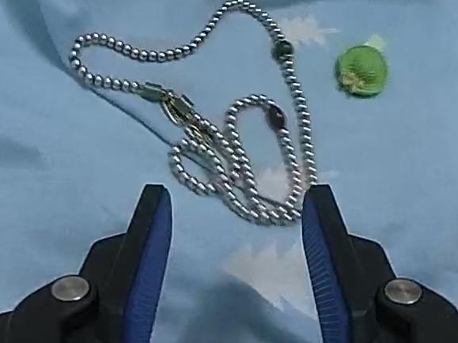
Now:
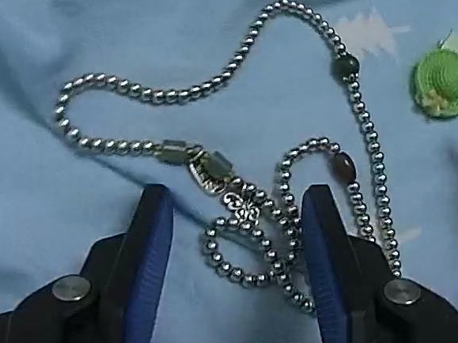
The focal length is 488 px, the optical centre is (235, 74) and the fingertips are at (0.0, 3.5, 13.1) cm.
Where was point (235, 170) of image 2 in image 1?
[196, 109]
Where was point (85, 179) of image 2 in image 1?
[88, 103]
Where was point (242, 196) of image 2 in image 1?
[199, 128]
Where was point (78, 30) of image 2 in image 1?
[90, 2]
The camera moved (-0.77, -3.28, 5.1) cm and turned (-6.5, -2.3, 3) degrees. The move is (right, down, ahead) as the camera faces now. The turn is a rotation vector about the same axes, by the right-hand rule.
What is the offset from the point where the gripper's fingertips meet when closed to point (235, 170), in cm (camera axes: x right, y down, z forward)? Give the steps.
Same point in image 1: (196, 109)
Lens distortion: small
Without the rotation = (196, 109) rotated by (6.5, 2.3, -3) degrees = (216, 55)
Disparity in y = 55 - 170 = -115 px
Pixels from centre = 55 - 74 = -19 px
Depth = (focal length * move down - pixels from centre * move ahead) / disparity = (488 * (-3.28) - (-19) * 5.1) / (-115) = (-1600.64 - (-96.9)) / (-115) = -1503.74 / (-115) = 13.1 cm
Right of the camera = (x - centre x) * depth / focal length = (235 - 235) * 13.1 / 488 = 0.0 cm
Down from the camera = (y - centre y) * depth / focal length = (170 - 74) * 13.1 / 488 = 2.6 cm
Offset = (right, down, depth) - fingertips = (0.0, 2.6, 13.1) - (0.0, 3.5, 13.1) = (0.0, -0.9, 0.0) cm
Between the fingers? yes
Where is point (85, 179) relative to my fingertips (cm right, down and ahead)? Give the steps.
Same point in image 1: (88, 103)
Lens distortion: small
Without the rotation = (88, 103) rotated by (6.5, 2.3, -3) degrees = (110, 55)
Disparity in y = 55 - 179 = -124 px
Pixels from centre = 55 - 74 = -19 px
Depth = (focal length * move down - pixels from centre * move ahead) / disparity = (488 * (-3.28) - (-19) * 5.1) / (-124) = (-1600.64 - (-96.9)) / (-124) = -1503.74 / (-124) = 12.1 cm
Right of the camera ≈ -3.9 cm
Down from the camera ≈ 2.7 cm
Offset = (right, down, depth) - fingertips = (-3.9, 2.7, 12.1) - (0.0, 3.5, 13.1) = (-3.9, -0.8, -1.0) cm
Between the fingers? maybe
